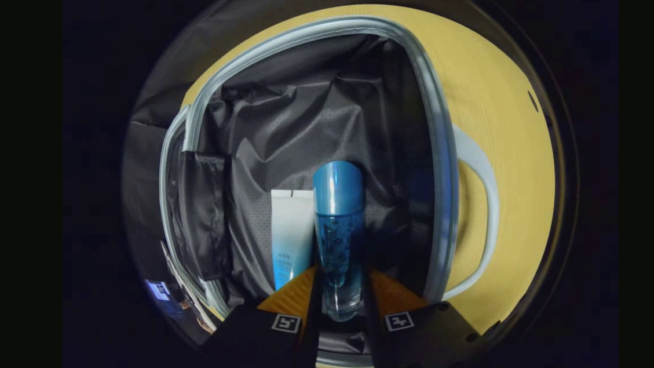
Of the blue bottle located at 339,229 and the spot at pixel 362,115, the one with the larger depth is the spot at pixel 362,115.
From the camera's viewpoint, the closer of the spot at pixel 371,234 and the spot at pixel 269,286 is the spot at pixel 371,234.
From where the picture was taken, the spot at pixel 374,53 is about 12.6 cm away.
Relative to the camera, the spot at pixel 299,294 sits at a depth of 9.9 cm.
